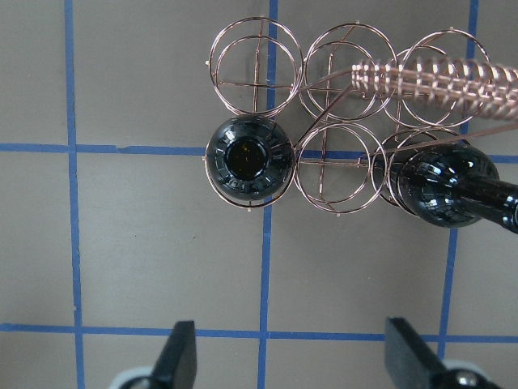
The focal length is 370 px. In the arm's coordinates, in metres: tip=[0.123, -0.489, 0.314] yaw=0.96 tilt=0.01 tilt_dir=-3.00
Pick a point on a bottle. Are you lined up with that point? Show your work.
Bottle: pixel (248, 154)
Going straight down, the gripper lands at: (273, 220)
Offset right in the image ≈ -0.018 m
Offset up in the image ≈ 0.076 m
Image right, in the arm's axes = (cos(yaw), sin(yaw)) = (cos(0.96), sin(0.96)) = (0.574, 0.819)
Image up, in the arm's axes = (-sin(yaw), cos(yaw)) = (-0.819, 0.574)
Move = offset right × image right + offset up × image up = -0.018 × (0.574, 0.819) + 0.076 × (-0.819, 0.574) = (-0.073, 0.029) m
Goal = tip + move = (0.123, -0.489) + (-0.073, 0.029) = (0.050, -0.460) m
Length of the move = √((-0.073)² + 0.029²) = 0.079 m
Lined up (within 0.02 m)? 0.079 ≥ 0.02, so no
